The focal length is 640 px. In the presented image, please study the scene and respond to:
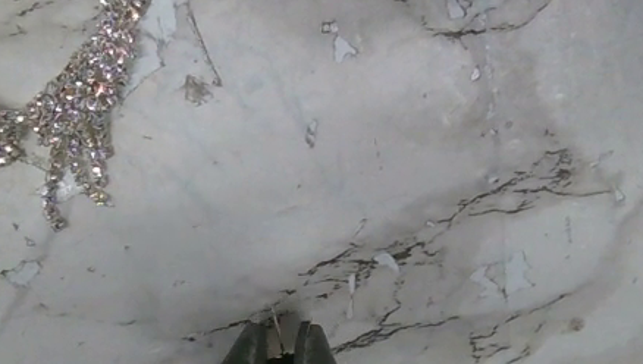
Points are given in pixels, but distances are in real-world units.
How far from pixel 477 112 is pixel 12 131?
0.316 ft

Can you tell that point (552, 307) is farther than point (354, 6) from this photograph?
Yes

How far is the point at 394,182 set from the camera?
0.142 meters

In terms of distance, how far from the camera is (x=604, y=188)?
147 millimetres

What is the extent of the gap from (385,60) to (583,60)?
0.138 feet

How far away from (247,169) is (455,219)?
4.9cm

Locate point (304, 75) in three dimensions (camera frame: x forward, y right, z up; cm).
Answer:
(13.2, -0.3, 2.1)

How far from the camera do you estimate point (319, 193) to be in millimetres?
141

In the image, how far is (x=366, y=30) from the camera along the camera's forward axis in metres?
0.130

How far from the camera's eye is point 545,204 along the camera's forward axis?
14.7cm

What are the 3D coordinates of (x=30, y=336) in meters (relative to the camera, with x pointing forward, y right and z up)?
(0.146, -0.069, -0.037)

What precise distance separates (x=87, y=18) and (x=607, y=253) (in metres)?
0.127

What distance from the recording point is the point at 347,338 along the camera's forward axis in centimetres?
15.5

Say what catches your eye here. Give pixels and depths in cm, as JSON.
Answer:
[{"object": "marble table", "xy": [568, 191], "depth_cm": 14.7}, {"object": "thin pin", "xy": [279, 360], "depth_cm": 11.4}]

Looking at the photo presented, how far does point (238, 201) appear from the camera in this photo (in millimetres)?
140

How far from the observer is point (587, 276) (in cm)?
15.5

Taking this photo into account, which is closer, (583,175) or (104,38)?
(104,38)
